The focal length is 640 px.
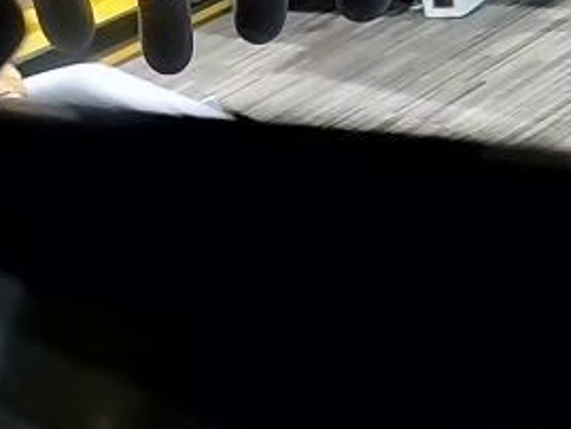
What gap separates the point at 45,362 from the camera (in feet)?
0.334

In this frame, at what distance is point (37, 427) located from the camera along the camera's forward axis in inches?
4.02

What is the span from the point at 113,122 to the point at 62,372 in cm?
4.0

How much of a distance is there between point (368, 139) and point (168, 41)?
0.149ft

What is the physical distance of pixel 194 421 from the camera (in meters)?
0.096

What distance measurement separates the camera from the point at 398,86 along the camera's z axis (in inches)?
50.93

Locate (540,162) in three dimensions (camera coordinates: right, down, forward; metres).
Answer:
(0.035, -0.007, 0.092)

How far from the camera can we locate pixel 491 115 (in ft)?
3.553

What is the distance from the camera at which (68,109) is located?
0.102 m

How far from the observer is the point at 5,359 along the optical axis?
0.102 m

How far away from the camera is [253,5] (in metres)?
0.118

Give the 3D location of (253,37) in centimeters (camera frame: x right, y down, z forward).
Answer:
(-0.7, -3.6, 12.7)

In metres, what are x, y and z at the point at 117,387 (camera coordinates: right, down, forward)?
(-0.026, 0.026, 0.100)

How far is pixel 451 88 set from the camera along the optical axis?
121.3 centimetres
